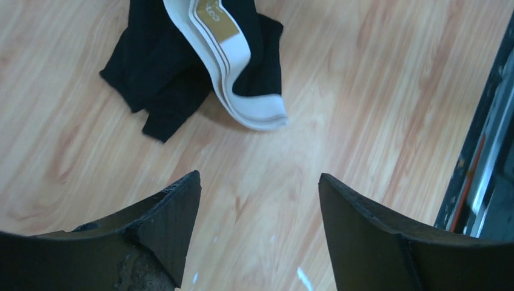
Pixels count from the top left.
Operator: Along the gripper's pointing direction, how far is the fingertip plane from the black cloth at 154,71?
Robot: 8.4 centimetres from the fingertips.
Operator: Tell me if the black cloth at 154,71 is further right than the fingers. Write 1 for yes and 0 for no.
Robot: 0
